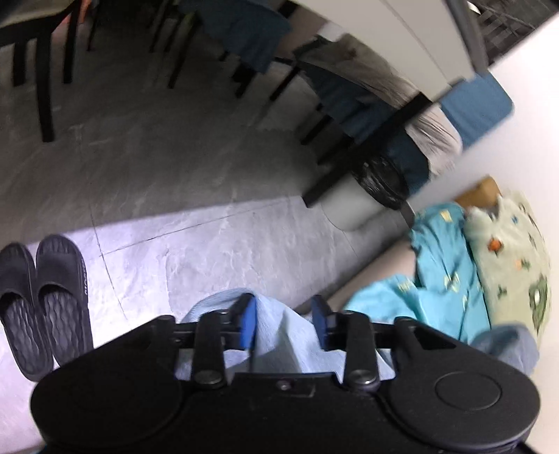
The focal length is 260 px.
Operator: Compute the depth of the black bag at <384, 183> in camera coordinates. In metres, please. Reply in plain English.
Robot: Looks like 0.727m.
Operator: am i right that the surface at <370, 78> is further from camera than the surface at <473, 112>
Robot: no
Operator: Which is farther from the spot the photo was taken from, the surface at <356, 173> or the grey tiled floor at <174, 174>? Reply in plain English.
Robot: I think the surface at <356, 173>.
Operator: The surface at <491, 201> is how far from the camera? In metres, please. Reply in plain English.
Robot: Close to 0.832m.
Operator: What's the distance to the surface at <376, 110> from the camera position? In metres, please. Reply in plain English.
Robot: Estimated at 0.780m.
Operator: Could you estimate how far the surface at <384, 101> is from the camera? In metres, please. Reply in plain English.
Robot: Estimated at 0.722m.
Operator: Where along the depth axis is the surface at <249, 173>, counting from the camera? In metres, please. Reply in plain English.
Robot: 0.795m or so.
